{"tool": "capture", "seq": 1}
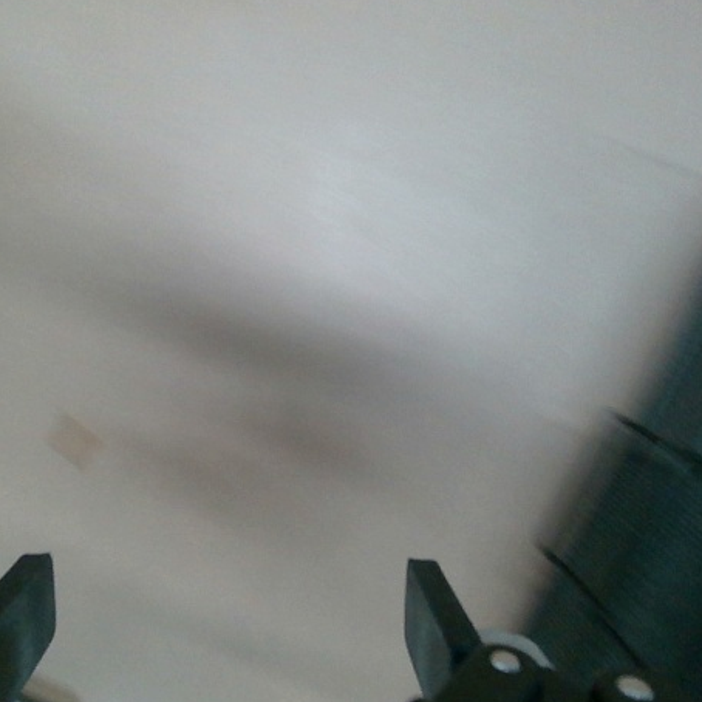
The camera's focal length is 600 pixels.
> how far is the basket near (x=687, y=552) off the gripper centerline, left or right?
Right: 17.6 cm
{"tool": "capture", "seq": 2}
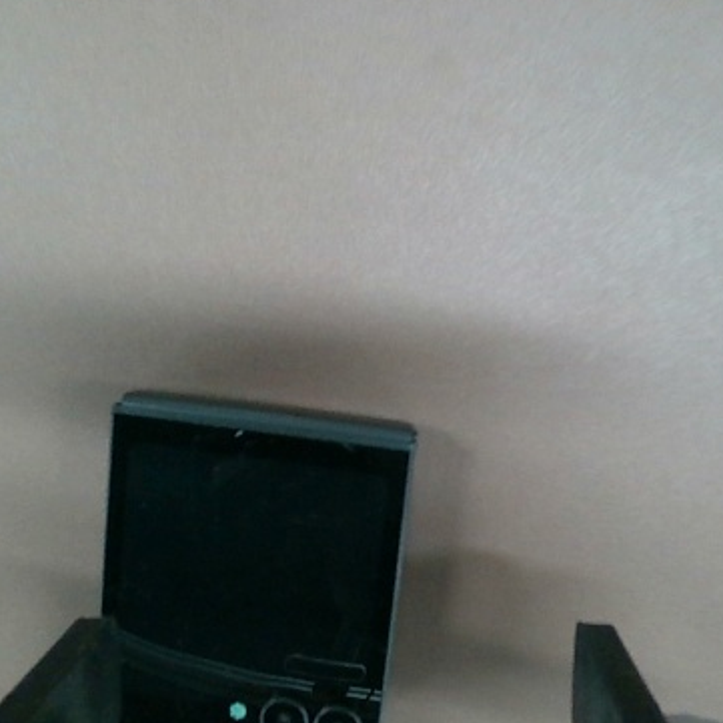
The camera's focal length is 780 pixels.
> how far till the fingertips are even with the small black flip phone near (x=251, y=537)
1.7 cm
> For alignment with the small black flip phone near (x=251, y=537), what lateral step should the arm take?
Left: 2.4 cm
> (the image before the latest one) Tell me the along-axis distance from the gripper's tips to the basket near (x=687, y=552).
6.8 cm
